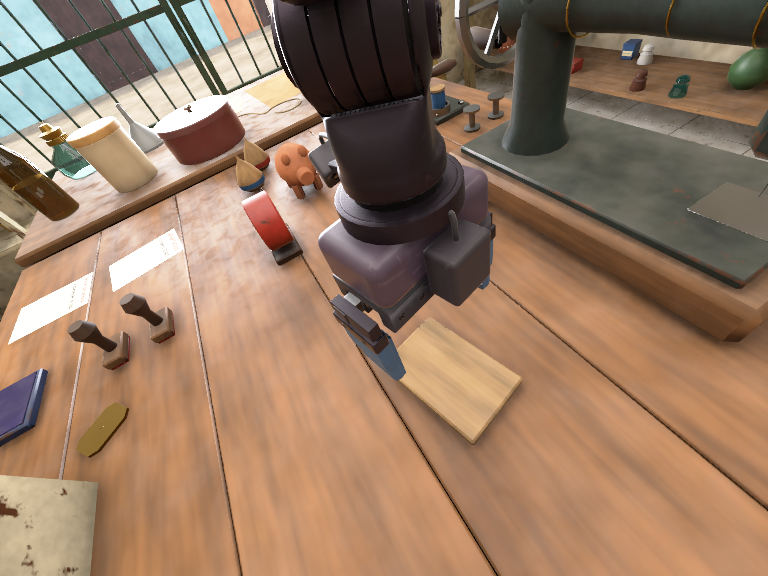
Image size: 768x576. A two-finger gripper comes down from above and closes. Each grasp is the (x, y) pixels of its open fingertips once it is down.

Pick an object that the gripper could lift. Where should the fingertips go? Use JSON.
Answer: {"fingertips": [[129, 320], [161, 303]]}

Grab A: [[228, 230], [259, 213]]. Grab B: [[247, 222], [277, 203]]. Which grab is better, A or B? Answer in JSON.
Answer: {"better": "B", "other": "finger_hits_object"}

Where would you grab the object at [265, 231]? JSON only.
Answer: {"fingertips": [[248, 229], [285, 210]]}

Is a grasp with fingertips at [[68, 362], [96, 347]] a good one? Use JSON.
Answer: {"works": false, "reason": "finger_hits_object"}

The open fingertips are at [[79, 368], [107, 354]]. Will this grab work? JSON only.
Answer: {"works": false, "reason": "misses"}

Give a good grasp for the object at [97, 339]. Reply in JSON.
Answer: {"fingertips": [[80, 347], [113, 328]]}

